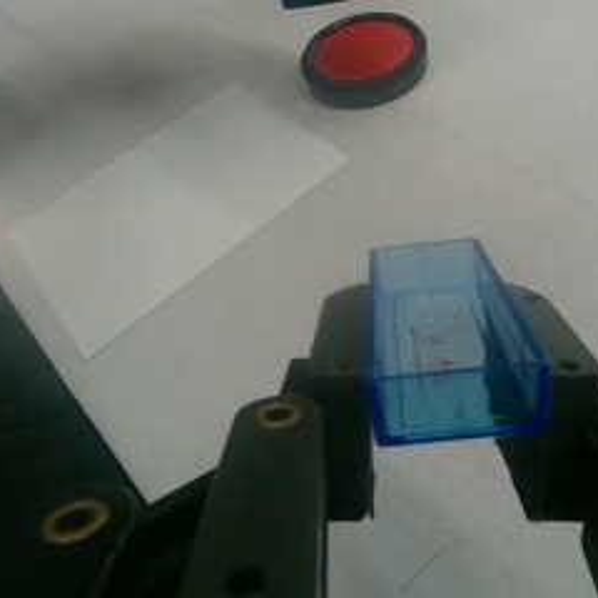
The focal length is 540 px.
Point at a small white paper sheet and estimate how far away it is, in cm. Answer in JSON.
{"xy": [135, 230], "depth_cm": 26.1}
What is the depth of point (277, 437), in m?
0.068
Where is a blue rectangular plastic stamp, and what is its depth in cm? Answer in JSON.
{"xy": [437, 382], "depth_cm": 7.7}
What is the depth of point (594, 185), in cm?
22.9
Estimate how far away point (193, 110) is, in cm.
30.6
